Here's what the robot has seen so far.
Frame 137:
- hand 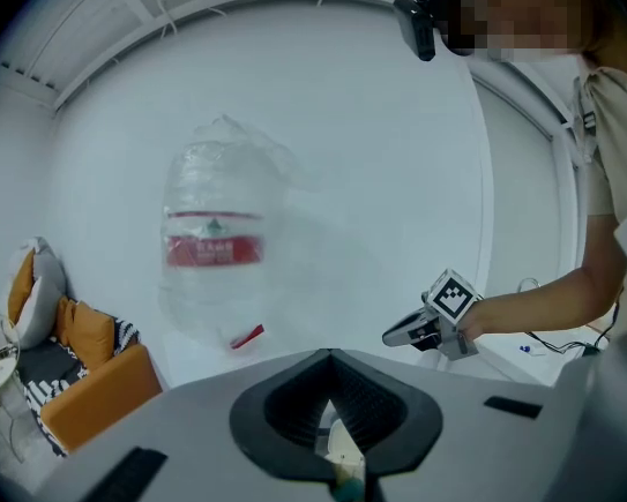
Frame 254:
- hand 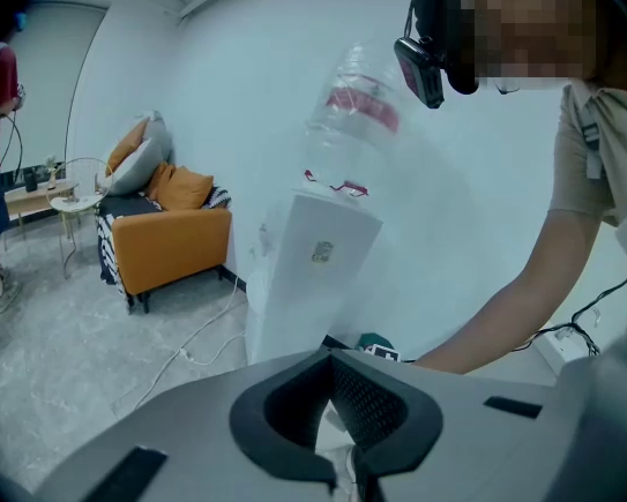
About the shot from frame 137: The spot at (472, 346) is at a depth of 8.5 inches.
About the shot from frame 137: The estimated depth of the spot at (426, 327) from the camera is 10.2 inches.
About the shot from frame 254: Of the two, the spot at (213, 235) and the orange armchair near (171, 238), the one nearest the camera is the orange armchair near (171, 238).
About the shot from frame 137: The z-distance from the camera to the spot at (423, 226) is 25.9 inches.
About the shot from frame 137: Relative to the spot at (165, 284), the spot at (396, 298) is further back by 14.9 inches.
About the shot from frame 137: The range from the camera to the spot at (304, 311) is 27.2 inches.
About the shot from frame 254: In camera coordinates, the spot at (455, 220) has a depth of 23.6 inches.
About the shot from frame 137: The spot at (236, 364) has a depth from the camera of 13.8 inches.
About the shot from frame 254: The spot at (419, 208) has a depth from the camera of 25.9 inches.
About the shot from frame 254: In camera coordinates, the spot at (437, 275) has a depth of 26.7 inches.
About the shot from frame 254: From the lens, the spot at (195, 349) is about 29.7 inches away.
